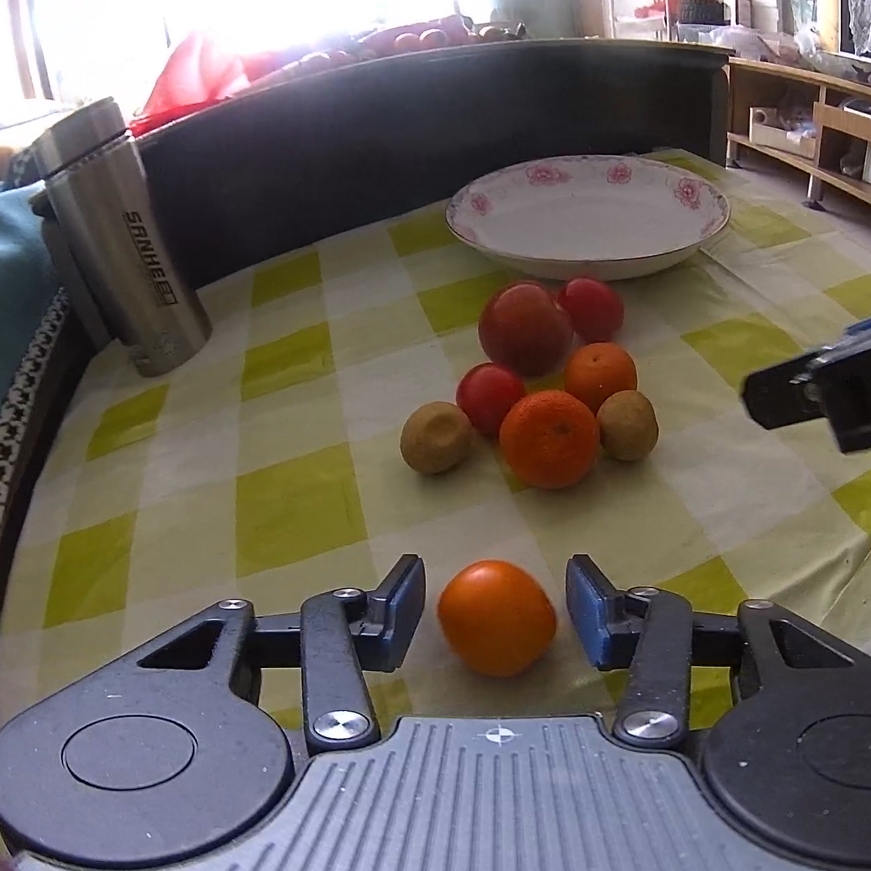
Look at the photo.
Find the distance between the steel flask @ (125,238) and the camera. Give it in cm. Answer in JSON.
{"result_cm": 23.8}
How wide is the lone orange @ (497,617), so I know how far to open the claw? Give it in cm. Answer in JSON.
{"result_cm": 3.2}
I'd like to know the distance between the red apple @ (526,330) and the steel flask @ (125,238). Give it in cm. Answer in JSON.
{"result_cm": 24.7}
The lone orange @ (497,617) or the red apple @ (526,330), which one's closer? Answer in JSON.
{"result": "lone orange"}
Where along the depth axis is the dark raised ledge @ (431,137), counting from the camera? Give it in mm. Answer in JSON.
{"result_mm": 370}
